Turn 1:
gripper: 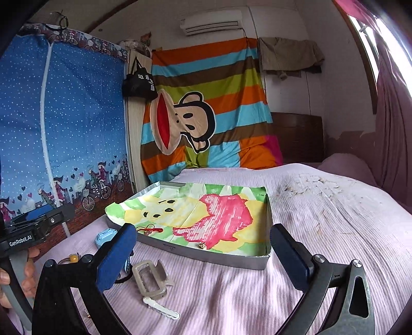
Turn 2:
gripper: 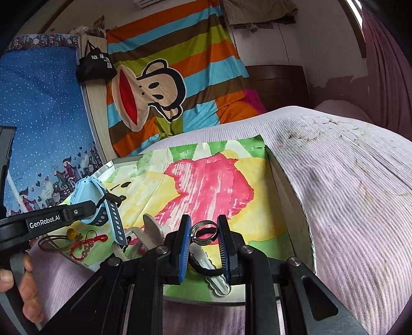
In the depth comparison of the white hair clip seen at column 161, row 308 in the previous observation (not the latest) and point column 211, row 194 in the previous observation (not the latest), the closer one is the white hair clip seen at column 161, row 308 in the previous observation (not the latest).
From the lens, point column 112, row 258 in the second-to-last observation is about 0.068 metres away.
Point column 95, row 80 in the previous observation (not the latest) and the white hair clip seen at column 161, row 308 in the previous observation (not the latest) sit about 1.280 metres from each other.
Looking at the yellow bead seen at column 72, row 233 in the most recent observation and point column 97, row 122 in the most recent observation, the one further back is point column 97, row 122 in the most recent observation.
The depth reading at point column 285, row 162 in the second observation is 0.236 metres.
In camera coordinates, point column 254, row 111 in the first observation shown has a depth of 1.409 metres.
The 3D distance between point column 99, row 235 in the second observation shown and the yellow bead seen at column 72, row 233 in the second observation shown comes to 0.042 metres.
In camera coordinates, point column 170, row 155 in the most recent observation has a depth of 0.305 metres.
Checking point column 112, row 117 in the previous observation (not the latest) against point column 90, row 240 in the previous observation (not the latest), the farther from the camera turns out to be point column 112, row 117 in the previous observation (not the latest).
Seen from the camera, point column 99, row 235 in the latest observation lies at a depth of 0.169 metres.
